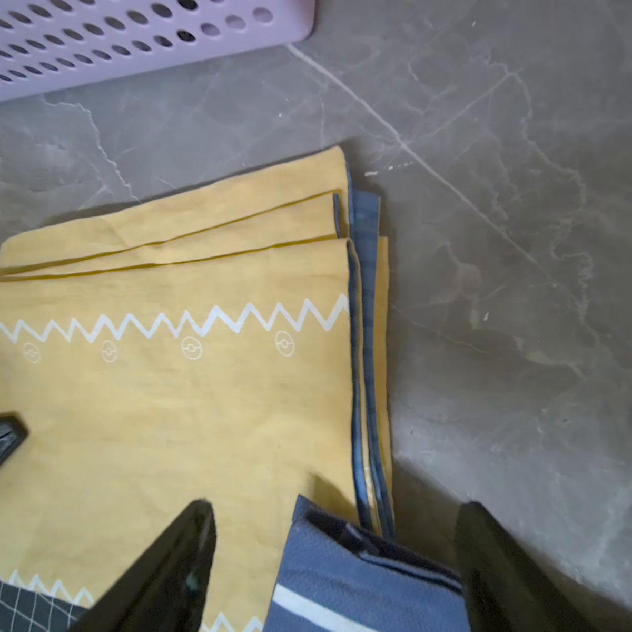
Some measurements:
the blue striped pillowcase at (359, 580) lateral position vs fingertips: 1 centimetre right
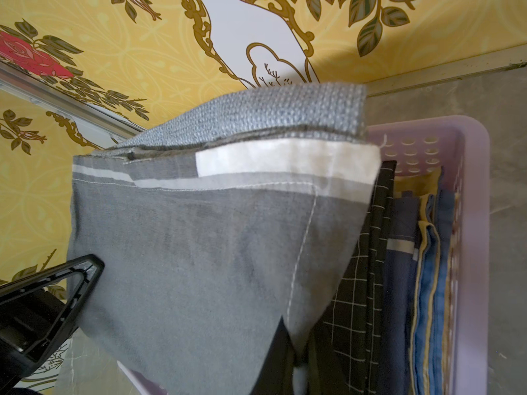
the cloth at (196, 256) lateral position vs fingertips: 6 centimetres left
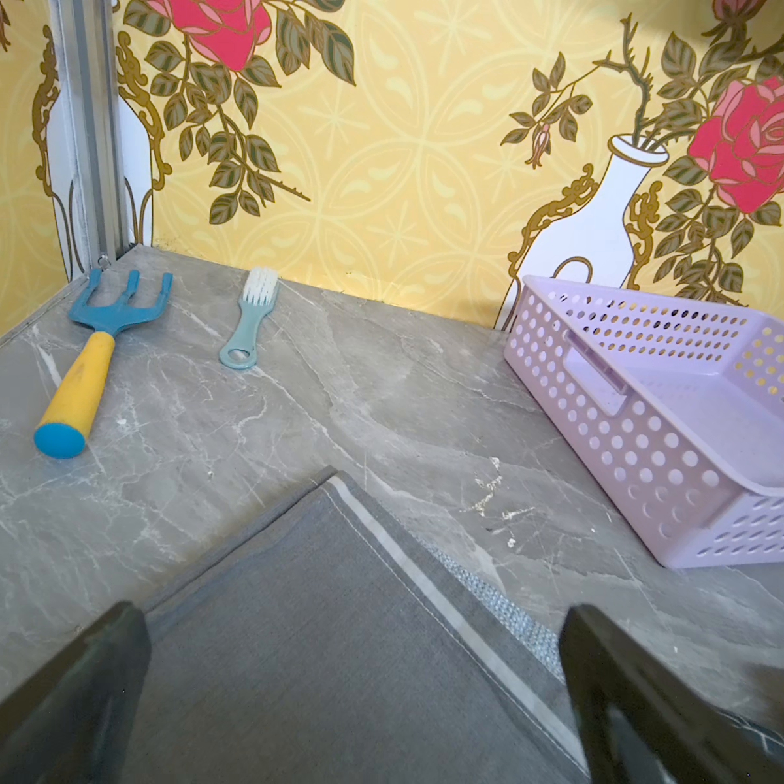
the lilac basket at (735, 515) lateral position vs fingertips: 22 centimetres right
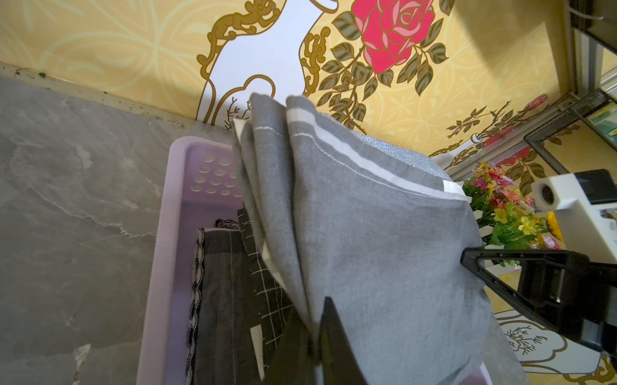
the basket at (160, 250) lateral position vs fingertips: 9 centimetres left
